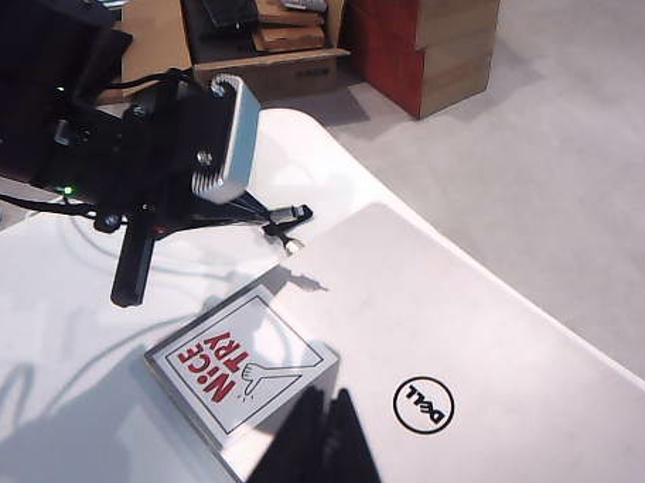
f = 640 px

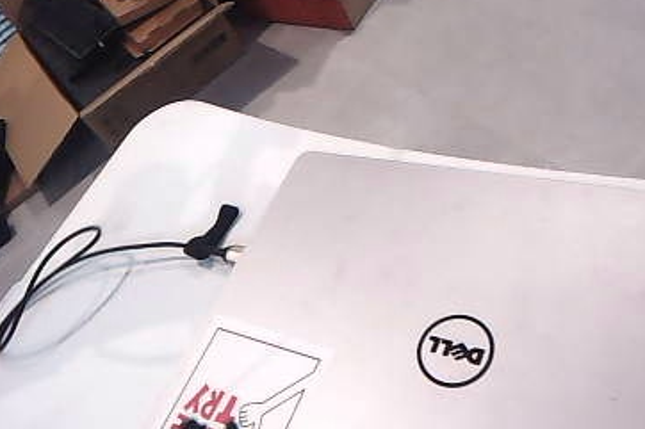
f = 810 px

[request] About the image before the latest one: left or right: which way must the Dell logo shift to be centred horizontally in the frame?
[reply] left
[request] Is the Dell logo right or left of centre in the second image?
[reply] right
